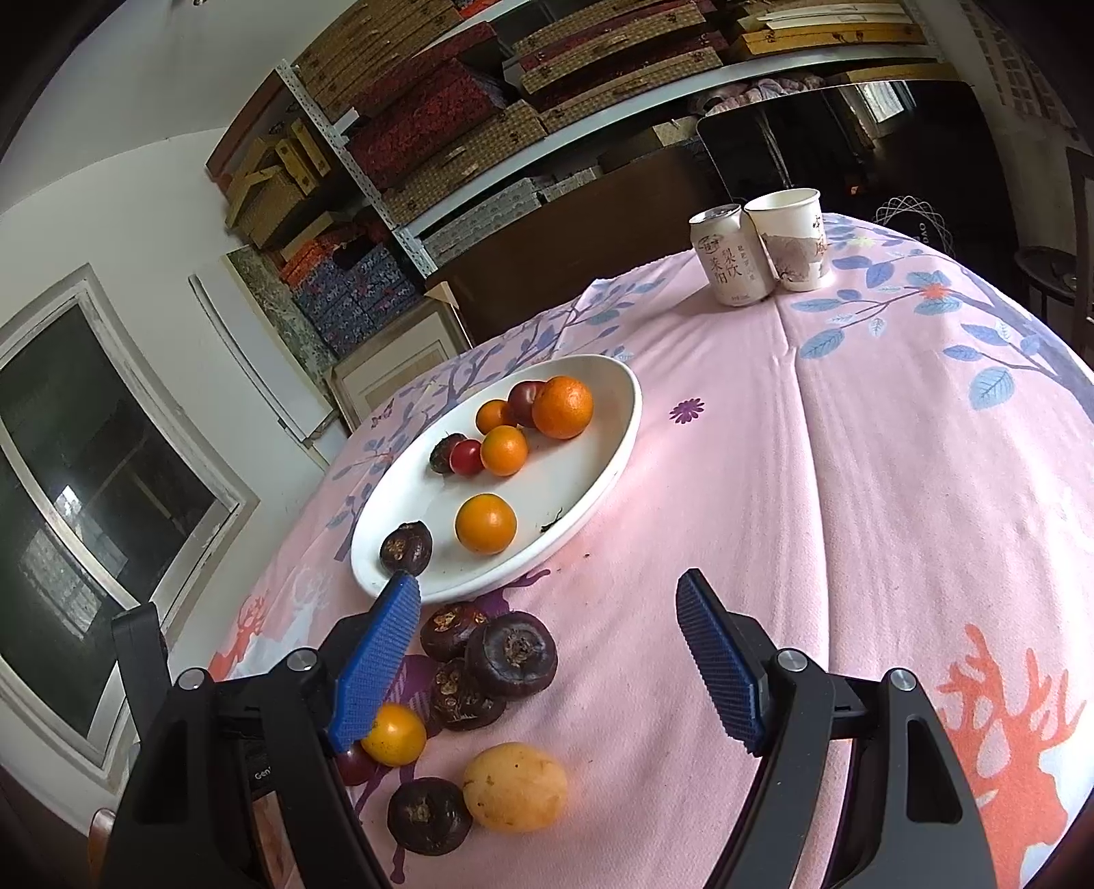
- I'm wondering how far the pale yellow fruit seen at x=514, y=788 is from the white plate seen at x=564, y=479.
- 19.7cm.
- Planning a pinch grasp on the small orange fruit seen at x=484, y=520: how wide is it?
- 3.6cm.
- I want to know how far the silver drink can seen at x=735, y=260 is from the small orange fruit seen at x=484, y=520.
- 30.0cm.
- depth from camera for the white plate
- 28.3cm.
